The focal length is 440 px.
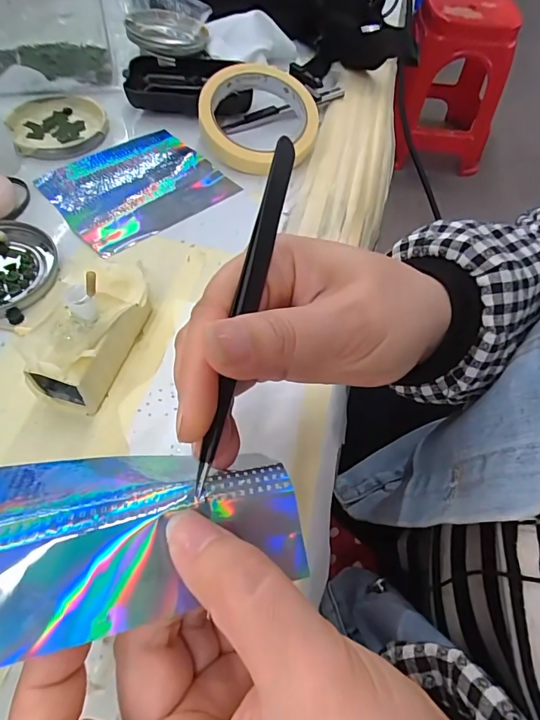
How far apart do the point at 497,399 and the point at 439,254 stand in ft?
0.249

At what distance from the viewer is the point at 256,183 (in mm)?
355

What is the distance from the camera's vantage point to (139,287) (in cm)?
24.0

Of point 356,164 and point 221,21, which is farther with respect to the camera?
point 221,21

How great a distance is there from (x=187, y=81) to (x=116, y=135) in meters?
0.095

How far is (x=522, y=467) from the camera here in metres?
0.186

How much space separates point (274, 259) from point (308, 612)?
0.114 m

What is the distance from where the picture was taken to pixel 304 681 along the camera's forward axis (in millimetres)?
104

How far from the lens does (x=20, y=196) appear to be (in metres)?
0.322

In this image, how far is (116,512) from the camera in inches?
5.17

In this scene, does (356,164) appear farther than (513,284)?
Yes

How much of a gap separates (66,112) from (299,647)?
444 mm

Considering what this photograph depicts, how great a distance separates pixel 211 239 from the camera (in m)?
0.316

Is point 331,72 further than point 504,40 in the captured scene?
No

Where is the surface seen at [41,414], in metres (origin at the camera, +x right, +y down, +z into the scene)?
(-0.122, 0.029, 0.235)

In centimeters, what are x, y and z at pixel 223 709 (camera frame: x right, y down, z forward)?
(-1.4, 10.2, 12.8)

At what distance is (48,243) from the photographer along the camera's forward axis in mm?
298

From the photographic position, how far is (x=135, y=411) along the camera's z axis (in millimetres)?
239

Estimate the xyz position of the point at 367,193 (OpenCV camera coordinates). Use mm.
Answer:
(78, -133, 349)

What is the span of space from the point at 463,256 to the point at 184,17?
433mm

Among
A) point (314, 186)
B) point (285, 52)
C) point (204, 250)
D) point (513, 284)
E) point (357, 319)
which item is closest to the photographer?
point (357, 319)

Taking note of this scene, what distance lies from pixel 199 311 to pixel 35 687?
11.1cm

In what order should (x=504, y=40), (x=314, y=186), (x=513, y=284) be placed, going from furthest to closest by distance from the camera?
(x=504, y=40) > (x=314, y=186) > (x=513, y=284)
